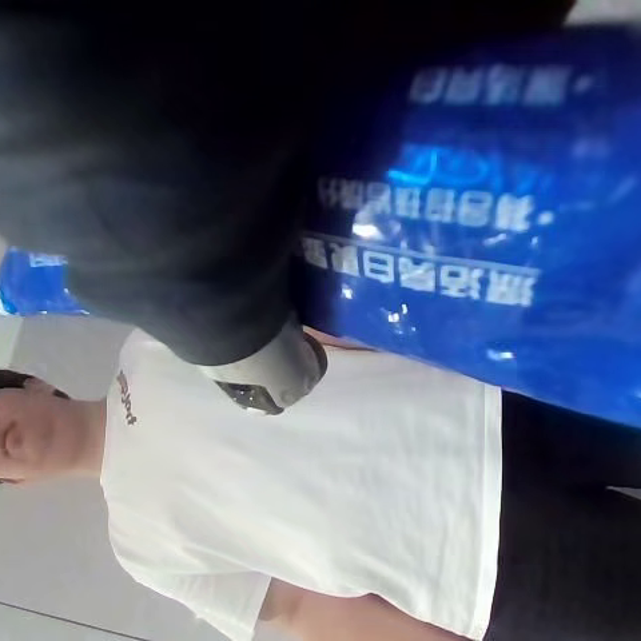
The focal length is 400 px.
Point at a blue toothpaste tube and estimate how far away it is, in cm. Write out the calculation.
Pixel: (517, 254)
Edge pixels: (510, 42), (510, 389)
Size in pixels = 389 − 42 = 347 px
Physical size ≈ 5.5 cm
Distance = focal length × physical size ÷ size in pixels = 400 × 5.5 ÷ 347 = 6.3 cm
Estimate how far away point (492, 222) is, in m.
0.062
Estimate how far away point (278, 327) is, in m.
0.092
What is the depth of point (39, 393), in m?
0.602
